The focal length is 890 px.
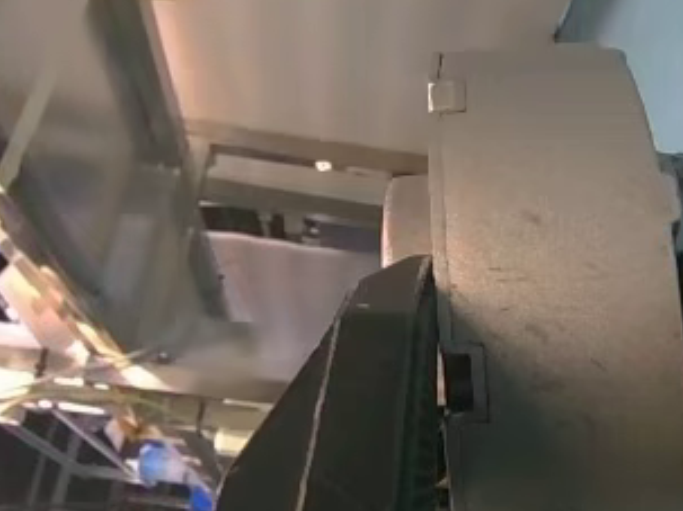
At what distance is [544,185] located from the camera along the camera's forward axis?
0.095 metres

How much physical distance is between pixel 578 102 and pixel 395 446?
5.2 cm

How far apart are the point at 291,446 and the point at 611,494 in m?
0.037

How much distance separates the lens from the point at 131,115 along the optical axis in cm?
91.6

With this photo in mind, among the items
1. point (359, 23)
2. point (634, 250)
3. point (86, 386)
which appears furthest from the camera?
point (86, 386)

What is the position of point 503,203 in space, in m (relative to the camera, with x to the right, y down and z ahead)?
(0.018, -0.006, 0.095)

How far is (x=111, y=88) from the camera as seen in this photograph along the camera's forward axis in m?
0.849

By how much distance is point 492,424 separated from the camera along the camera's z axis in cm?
8.9

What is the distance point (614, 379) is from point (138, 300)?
0.968m

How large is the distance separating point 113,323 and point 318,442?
0.904m

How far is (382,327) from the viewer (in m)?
0.079

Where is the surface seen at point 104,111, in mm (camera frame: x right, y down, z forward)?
(-214, -133, 836)

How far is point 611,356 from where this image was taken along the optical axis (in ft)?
0.288

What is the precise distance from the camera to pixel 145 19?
2.824ft

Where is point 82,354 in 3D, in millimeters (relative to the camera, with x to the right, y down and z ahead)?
(-274, 104, 1005)

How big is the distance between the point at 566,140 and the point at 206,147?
1055mm

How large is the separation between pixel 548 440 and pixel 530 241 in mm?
20

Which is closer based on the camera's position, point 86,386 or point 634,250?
point 634,250

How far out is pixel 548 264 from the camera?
9.1 cm

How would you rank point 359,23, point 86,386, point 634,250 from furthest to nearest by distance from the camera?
point 86,386 → point 359,23 → point 634,250

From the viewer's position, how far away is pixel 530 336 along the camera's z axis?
0.090 m

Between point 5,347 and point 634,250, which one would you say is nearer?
point 634,250
